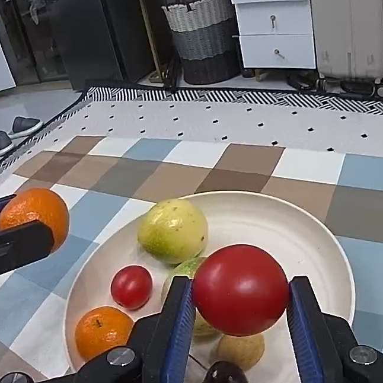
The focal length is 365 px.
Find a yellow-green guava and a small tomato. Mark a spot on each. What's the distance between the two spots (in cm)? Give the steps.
Yellow-green guava: at (172, 231), depth ≈ 27.7 cm
Small tomato: at (132, 287), depth ≈ 26.2 cm
Gap in the image plane ≈ 5.1 cm
Depth gap = 27.7 - 26.2 = 1.5 cm
Total distance = √(gap in the image plane² + depth gap²) = √(5.1² + 1.5²) = 5.3 cm
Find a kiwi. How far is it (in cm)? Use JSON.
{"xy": [242, 351], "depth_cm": 21.1}
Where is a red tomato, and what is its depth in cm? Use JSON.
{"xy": [241, 290], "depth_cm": 11.2}
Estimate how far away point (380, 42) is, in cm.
144.4
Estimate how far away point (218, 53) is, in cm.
189.1
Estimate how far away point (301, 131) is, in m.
1.461
